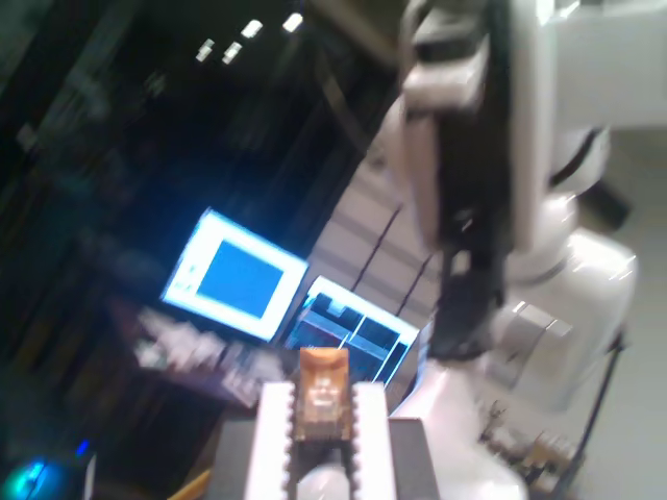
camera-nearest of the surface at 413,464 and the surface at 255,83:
The surface at 413,464.
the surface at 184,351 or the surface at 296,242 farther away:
The surface at 296,242.
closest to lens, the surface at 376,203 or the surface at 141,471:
The surface at 141,471.
